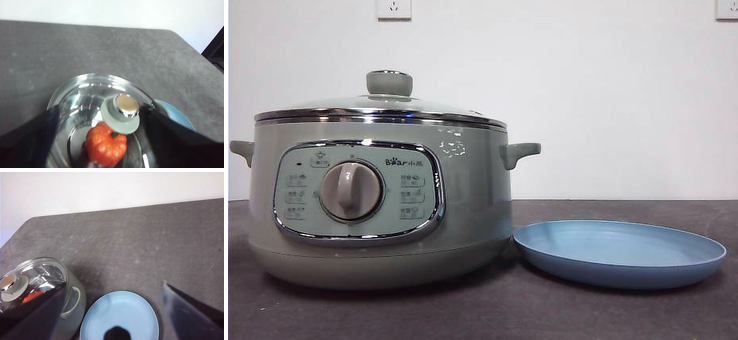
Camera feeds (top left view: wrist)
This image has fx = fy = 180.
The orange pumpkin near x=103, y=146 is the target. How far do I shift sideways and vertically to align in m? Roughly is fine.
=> 0.00 meters right; 0.16 meters down
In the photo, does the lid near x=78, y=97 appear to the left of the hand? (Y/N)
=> Y
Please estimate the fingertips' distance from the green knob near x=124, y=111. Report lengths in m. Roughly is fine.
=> About 0.14 meters
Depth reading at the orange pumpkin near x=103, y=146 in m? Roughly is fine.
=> About 0.31 meters
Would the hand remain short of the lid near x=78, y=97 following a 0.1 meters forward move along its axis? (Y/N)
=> Y
